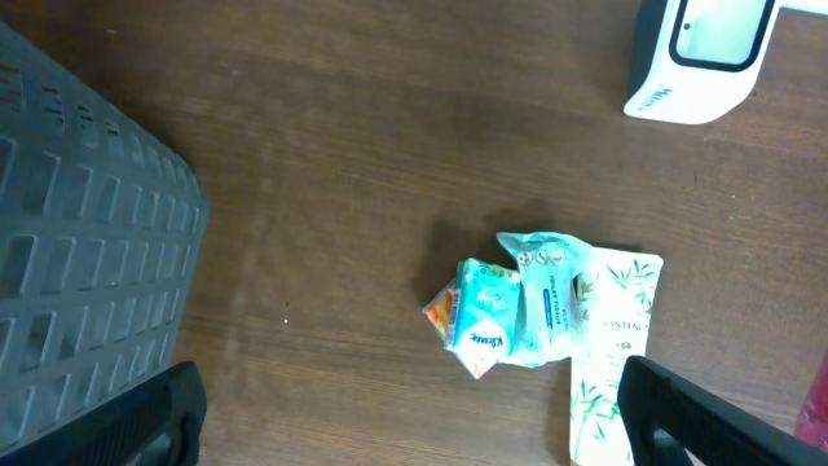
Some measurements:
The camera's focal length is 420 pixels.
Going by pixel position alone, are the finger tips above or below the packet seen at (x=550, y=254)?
below
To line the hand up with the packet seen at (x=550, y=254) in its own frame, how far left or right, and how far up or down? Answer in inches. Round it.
5 in to the right, 4 in down
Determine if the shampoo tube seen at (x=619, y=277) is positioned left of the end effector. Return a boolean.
false
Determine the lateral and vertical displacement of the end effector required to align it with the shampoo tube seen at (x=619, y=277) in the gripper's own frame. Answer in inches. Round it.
7 in to the right, 5 in down
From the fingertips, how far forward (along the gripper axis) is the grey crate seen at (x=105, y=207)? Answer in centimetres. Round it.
around 14 cm
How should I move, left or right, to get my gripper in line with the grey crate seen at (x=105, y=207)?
left
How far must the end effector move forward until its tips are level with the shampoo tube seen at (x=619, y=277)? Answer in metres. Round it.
around 0.25 m
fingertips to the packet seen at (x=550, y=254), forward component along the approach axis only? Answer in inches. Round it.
around 9 in
